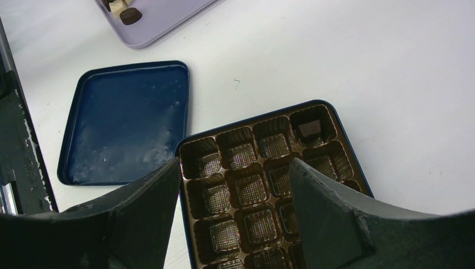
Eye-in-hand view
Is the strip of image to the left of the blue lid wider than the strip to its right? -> no
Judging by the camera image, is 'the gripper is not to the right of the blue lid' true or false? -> false
